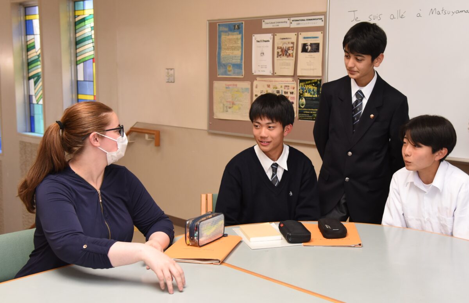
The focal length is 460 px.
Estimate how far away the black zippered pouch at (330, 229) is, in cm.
171.8
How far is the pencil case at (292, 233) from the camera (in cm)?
167.6
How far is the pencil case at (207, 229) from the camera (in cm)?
161.4
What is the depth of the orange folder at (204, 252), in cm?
156.0
